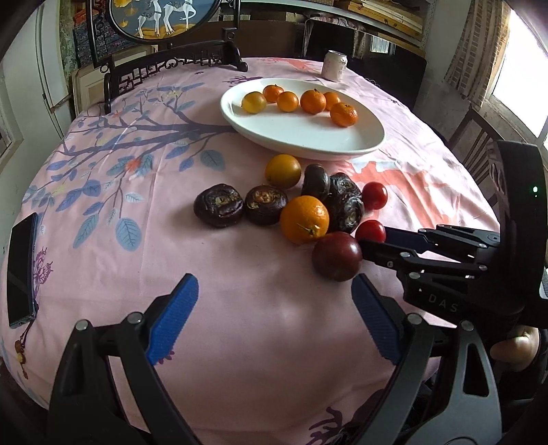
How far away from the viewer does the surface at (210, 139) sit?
Approximately 26.0 centimetres

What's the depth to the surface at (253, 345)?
Approximately 12.8 centimetres

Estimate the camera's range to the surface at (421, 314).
Approximately 14.4 centimetres

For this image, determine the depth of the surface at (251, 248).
Approximately 17.8 centimetres

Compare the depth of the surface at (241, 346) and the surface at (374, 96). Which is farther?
The surface at (374, 96)

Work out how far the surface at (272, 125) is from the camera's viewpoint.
Approximately 28.4 centimetres

